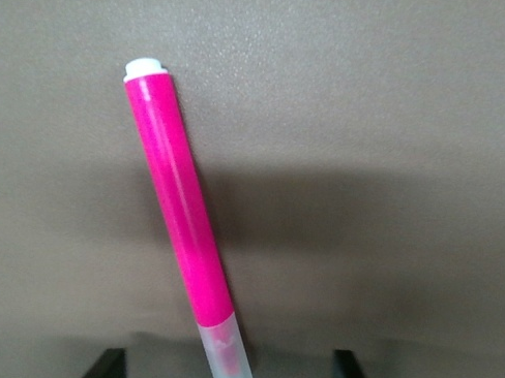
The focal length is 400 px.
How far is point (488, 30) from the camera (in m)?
0.134
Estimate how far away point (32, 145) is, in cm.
14.6
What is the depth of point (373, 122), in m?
0.142
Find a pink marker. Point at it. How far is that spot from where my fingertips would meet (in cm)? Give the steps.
Where the fingertips would meet: pixel (229, 363), depth: about 16.4 cm
Pink marker: pixel (187, 240), depth: about 14.4 cm
Forward = object depth - fingertip depth = 14.4 - 16.4 = -2.0 cm
Right of the fingertips: about -1.4 cm
Down from the fingertips: about -5.2 cm
Straight-line distance = sqrt(forward^2 + right^2 + down^2) = sqrt((-2.0)^2 + (-1.4)^2 + (-5.2)^2) = 5.7 cm
